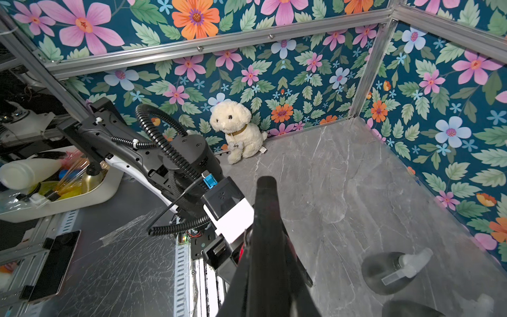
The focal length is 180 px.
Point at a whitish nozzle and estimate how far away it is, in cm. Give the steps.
Position in the image: (412, 262)
Endpoints: (390, 283), (426, 247)
Apparent size = √((426 − 390)² + (283 − 247)²) = 51 px
Physical size ≈ 9.3 cm
Distance from the camera = focal length × physical size / apparent size = 180 × 9.3 / 51 = 32.8 cm
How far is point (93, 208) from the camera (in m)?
0.634
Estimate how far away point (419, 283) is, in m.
0.460
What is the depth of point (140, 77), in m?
0.530
